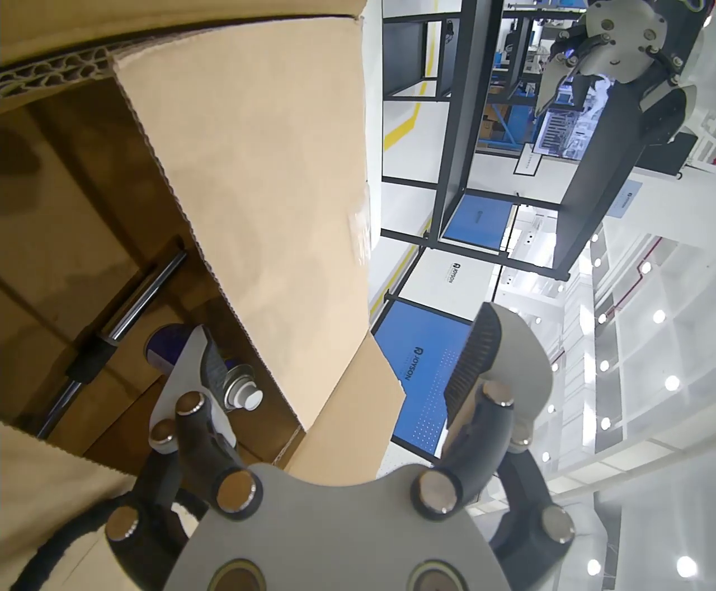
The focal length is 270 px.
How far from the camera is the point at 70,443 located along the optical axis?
206mm

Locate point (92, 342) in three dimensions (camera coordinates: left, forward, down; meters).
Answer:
(0.182, 0.193, 0.029)

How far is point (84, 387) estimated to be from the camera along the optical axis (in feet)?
0.669

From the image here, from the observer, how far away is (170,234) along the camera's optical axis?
225mm

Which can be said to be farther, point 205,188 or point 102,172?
point 102,172

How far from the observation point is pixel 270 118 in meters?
0.092

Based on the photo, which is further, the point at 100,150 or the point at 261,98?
the point at 100,150

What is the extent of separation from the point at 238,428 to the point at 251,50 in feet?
0.799

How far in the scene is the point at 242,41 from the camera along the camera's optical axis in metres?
0.073

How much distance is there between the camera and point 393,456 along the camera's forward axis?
214.4 cm

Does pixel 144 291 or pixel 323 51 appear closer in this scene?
pixel 323 51

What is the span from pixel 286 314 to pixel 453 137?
62.5 cm

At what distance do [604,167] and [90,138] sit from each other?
0.839m

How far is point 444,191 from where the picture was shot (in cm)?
66.2

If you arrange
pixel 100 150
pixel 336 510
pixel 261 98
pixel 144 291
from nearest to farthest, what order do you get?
1. pixel 336 510
2. pixel 261 98
3. pixel 100 150
4. pixel 144 291

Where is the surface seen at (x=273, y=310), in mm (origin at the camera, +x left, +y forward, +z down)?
(35, 136, 5)

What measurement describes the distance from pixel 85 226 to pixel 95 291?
0.047 meters

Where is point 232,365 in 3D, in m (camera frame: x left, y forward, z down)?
(0.090, 0.221, 0.053)

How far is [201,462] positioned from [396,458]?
243.0 centimetres

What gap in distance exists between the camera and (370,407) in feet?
0.931

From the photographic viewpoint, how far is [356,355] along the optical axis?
0.894 feet

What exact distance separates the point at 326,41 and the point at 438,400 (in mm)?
2623

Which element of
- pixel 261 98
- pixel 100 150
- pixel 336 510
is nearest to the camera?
pixel 336 510
